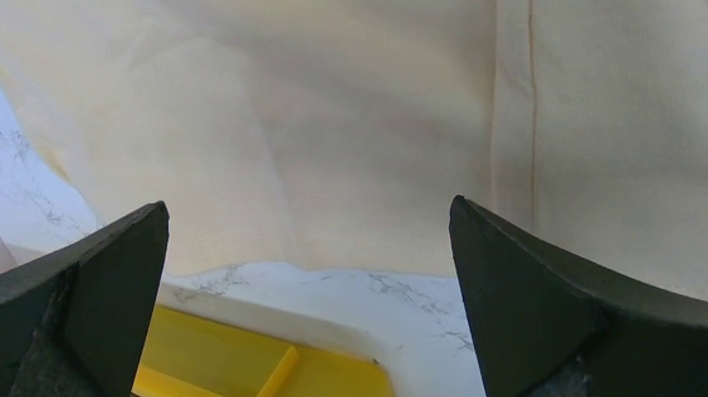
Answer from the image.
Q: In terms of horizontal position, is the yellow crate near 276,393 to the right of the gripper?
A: no
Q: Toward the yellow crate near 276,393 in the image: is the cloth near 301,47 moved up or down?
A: down
